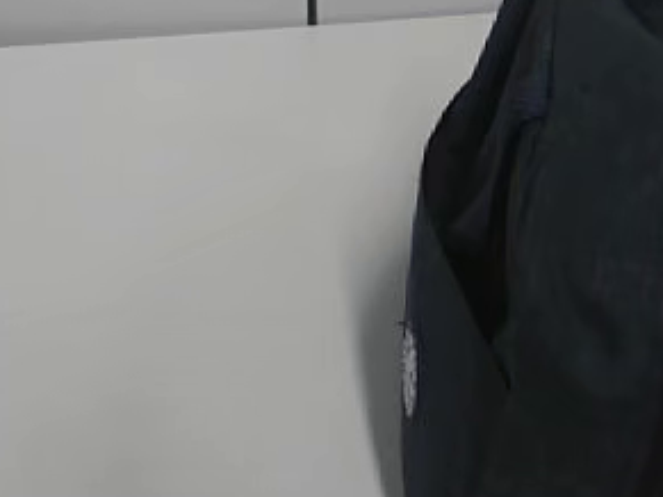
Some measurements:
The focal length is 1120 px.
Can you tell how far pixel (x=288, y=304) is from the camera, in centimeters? ~53.2 centimeters
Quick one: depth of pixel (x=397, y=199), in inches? ~23.5 inches
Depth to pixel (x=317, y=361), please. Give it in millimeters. ~500 millimeters
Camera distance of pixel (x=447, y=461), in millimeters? ~360 millimeters
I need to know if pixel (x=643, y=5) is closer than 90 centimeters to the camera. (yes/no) Yes
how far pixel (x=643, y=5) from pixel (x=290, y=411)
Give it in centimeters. ~21.6 centimeters
